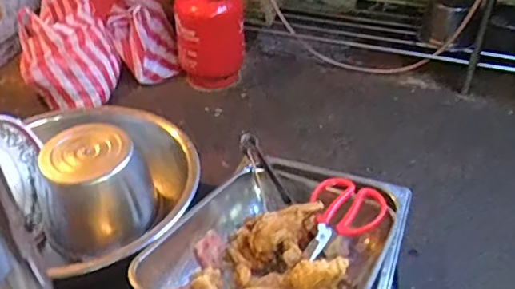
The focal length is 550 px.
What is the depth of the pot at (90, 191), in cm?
84.6
